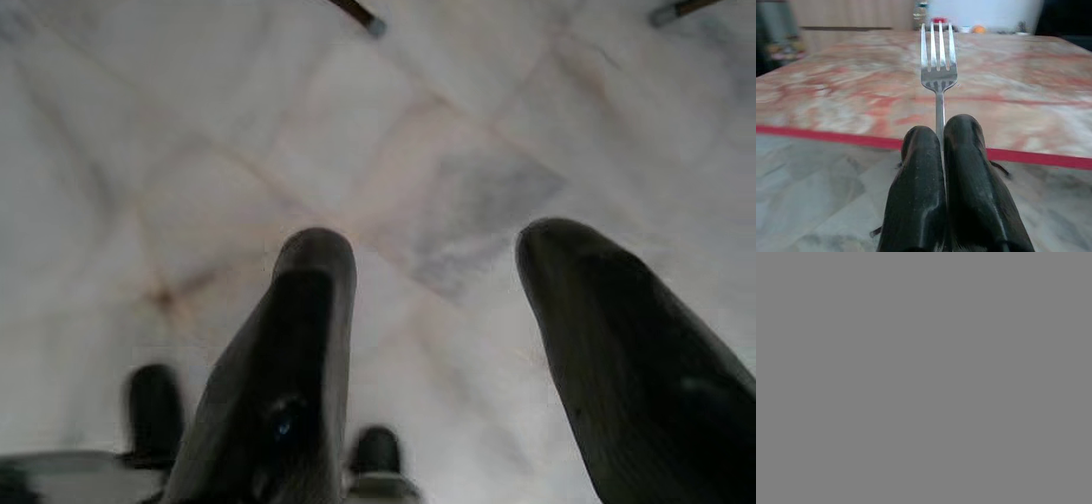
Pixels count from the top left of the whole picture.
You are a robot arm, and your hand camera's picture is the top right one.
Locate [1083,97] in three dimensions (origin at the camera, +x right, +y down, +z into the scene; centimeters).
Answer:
(30.1, -5.9, 40.6)

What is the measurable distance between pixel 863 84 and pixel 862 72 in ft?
0.265

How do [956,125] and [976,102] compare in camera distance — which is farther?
[976,102]

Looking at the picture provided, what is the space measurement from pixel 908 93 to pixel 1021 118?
21.1cm

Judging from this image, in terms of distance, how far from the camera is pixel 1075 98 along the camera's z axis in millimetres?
401

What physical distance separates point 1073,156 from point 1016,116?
104 mm

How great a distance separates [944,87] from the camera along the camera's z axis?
0.130 m

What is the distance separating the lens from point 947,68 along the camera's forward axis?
0.492 feet

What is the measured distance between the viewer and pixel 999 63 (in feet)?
1.946

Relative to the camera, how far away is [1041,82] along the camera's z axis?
1.548 feet

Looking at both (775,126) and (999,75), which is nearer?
(775,126)

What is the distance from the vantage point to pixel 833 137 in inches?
11.89

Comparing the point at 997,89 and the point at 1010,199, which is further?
the point at 997,89

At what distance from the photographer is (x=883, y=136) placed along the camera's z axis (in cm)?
29.3

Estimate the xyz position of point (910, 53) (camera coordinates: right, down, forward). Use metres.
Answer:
(-0.055, -0.246, 0.696)

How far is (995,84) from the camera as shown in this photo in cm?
45.4

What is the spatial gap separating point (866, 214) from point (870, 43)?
2.452 feet
